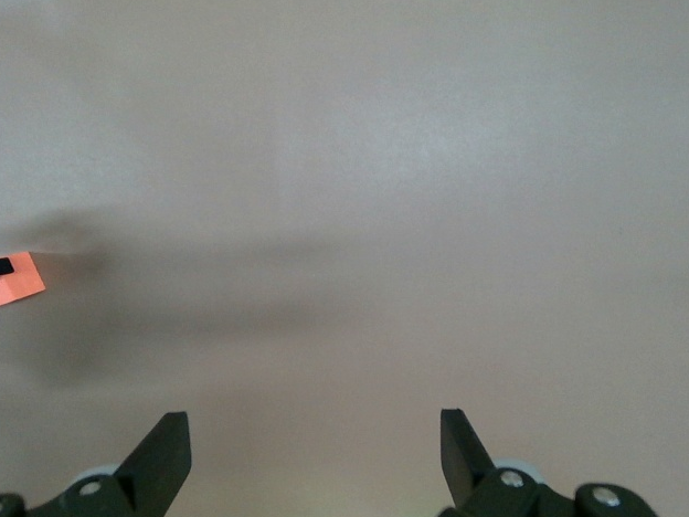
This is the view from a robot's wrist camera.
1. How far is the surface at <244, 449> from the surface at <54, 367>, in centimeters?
32.2 cm
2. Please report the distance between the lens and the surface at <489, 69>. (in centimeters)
56.4 cm
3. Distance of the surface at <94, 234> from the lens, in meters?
0.620 m
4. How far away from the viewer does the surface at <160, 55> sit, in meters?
0.574 m
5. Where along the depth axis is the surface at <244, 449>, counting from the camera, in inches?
26.4 in
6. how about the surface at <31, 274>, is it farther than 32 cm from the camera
yes
